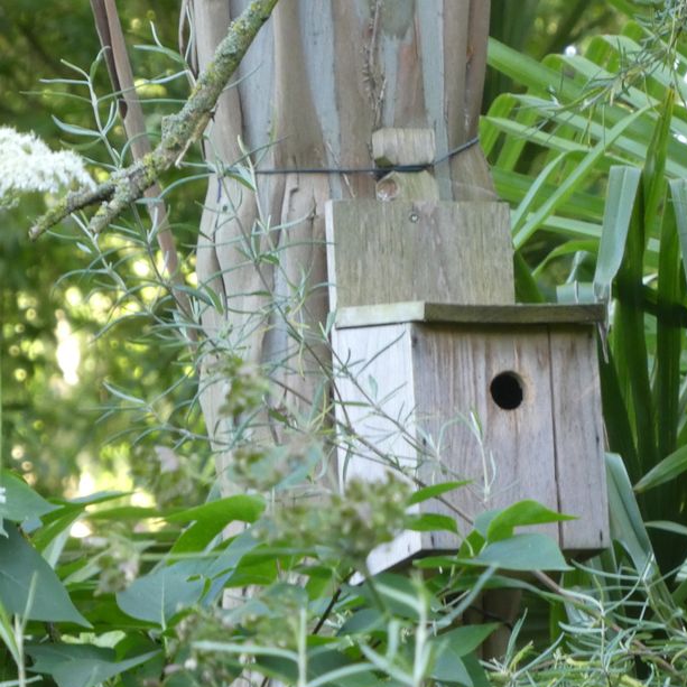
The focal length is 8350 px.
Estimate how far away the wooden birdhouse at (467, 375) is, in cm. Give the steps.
Edges: (462, 202), (462, 534)
True span ≈ 28.8 cm
Span in the image = 534 − 202 = 332 px
Distance = focal length × true span ÷ span in the image = 8350 × 28.8 ÷ 332 = 724.3 cm
